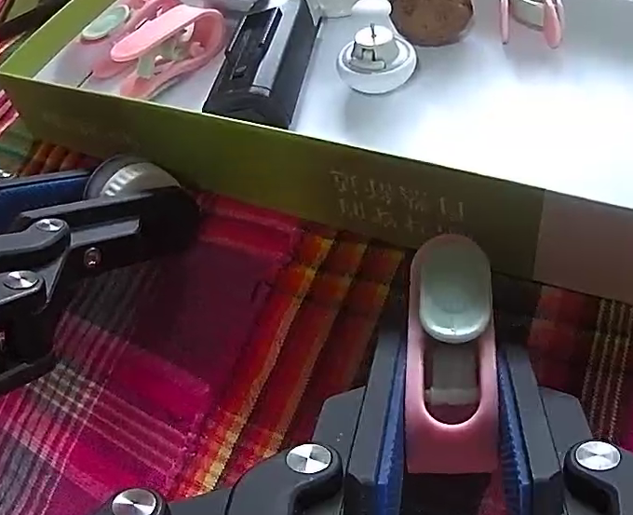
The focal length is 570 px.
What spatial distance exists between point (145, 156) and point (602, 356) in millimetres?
144

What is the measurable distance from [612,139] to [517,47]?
0.180ft

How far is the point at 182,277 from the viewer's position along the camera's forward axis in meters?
0.162

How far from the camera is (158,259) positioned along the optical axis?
0.169 m

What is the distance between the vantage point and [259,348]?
0.144 metres

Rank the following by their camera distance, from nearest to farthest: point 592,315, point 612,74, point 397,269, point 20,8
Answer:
point 592,315
point 397,269
point 612,74
point 20,8

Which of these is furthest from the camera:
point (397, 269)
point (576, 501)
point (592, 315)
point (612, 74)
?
point (612, 74)

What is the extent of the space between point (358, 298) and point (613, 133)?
0.092 meters

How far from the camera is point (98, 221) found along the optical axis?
0.455ft

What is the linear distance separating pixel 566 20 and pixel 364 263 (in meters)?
0.128

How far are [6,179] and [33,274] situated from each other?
6.3 centimetres

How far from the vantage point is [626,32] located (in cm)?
17.9

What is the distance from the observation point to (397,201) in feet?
0.433

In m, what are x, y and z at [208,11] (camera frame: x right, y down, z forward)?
(-0.045, -0.093, 0.206)

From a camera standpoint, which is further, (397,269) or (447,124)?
(447,124)

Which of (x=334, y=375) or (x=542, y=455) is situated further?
(x=334, y=375)

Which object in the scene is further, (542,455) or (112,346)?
(112,346)

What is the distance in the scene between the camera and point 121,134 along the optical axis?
0.172 metres

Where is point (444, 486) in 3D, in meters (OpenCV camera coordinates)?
(0.025, 0.050, 0.115)

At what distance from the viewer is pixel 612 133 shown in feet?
0.507

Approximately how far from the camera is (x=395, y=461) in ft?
0.280

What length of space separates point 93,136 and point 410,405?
0.141 meters

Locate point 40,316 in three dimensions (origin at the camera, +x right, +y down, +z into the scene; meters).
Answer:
(-0.054, 0.012, 0.101)
